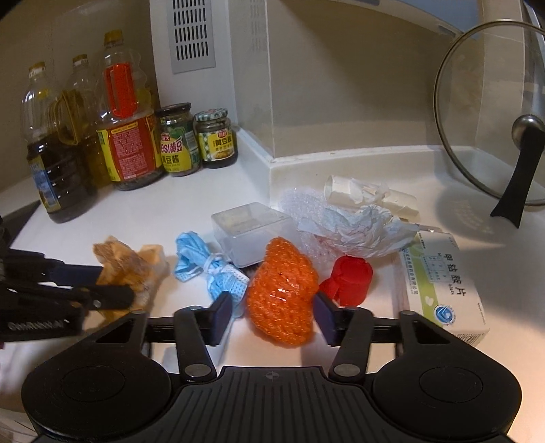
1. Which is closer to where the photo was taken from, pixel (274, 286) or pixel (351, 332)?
pixel (351, 332)
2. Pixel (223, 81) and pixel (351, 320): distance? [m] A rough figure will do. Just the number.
0.48
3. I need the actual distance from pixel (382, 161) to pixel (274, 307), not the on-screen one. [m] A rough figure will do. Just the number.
0.28
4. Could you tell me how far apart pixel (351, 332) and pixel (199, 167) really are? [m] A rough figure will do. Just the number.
0.44
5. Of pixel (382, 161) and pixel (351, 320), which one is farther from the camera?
pixel (382, 161)
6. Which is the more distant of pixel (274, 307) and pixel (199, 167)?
pixel (199, 167)
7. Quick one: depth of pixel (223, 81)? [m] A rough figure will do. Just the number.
0.42
